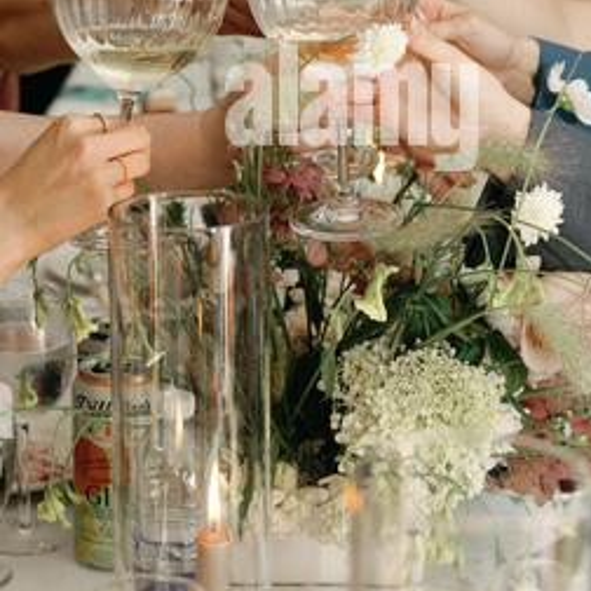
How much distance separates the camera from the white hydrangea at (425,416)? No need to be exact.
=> 151 centimeters
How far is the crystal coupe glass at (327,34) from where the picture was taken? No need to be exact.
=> 167 centimeters
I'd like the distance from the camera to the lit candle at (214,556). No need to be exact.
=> 146 centimeters
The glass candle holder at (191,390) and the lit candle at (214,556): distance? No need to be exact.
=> 9 centimeters
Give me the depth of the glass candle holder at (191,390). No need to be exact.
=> 147 centimeters
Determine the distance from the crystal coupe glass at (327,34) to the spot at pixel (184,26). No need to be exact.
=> 9 centimeters
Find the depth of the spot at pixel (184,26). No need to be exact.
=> 163 centimeters
